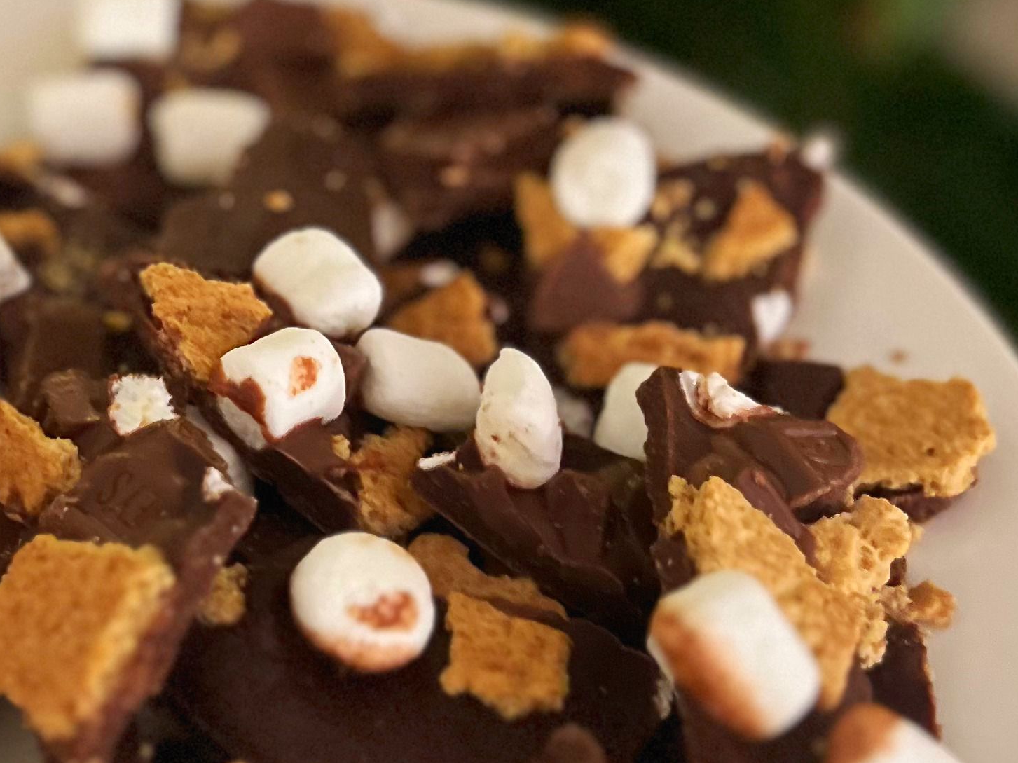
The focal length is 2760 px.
### What margin of depth does point [160, 85] have over point [751, 618]? Answer in a sentence.
I'd say 9.4 centimetres.

### The toasted marshmallow at [736, 654] vs point [287, 194], which is nearer the lens? Tell me briefly.
Closer: the toasted marshmallow at [736, 654]

### Let me know whether the chocolate bark piece at [420, 733] is farther from the camera than 50 centimetres.
No

### Guess how far point [799, 469] is from the lens. Tell me briefly.
Maybe 30.2 centimetres.

### what is distance between the chocolate bark piece at [420, 733] and the toasted marshmallow at [736, 654]
Tell me briefly.
3.5 centimetres or so.

